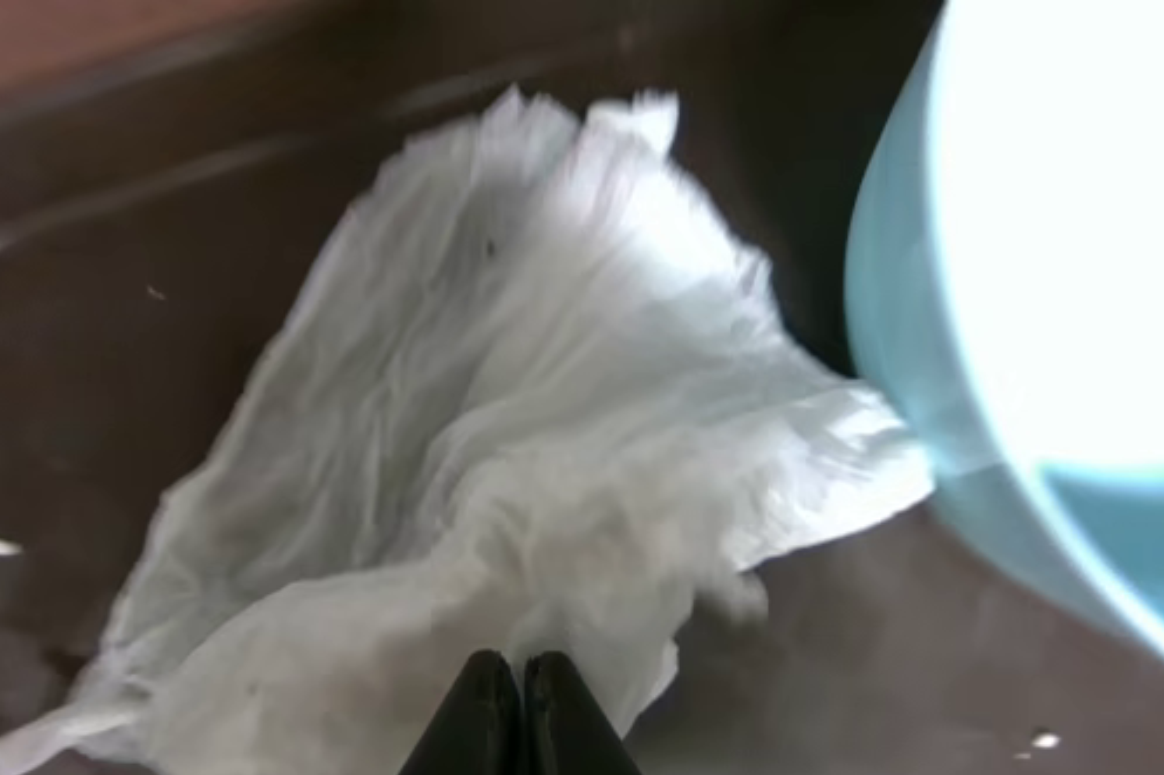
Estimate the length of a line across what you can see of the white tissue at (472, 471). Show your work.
Physical size ≈ 12.5 cm
Edges: (112, 755), (752, 251)
Size in pixels = √((752 − 112)² + (755 − 251)²) = 815 px
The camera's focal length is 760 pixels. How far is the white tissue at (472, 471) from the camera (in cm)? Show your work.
Distance from the camera = focal length × physical size ÷ size in pixels = 760 × 12.5 ÷ 815 = 11.7 cm
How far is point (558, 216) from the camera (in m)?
0.119
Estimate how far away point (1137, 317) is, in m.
0.120
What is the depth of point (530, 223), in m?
0.119
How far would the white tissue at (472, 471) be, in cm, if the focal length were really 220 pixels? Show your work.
Distance from the camera = focal length × physical size ÷ size in pixels = 220 × 12.5 ÷ 815 = 3.4 cm
